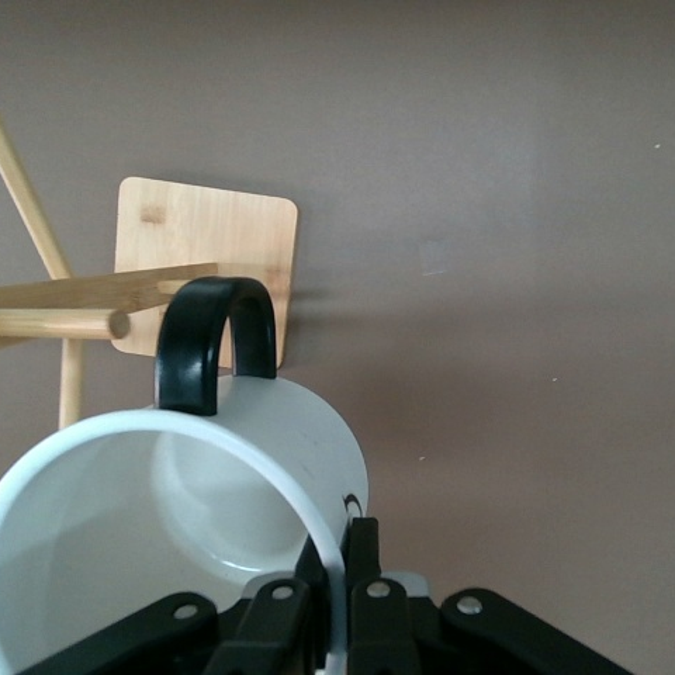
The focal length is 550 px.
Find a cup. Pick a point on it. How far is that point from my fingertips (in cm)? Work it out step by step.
Where the fingertips would meet: at (345, 549), depth ≈ 16.4 cm
Cup: at (198, 492), depth ≈ 19.4 cm
Ahead = object depth - fingertip depth = 19.4 - 16.4 = 3.0 cm
Right of the fingertips ≈ -5.4 cm
Down from the fingertips ≈ -0.9 cm
Straight-line distance = √(ahead² + right² + down²) = √(3.0² + (-5.4)² + (-0.9)²) = 6.2 cm
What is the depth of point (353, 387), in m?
0.514
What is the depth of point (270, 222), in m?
0.482
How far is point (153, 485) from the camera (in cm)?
18.8
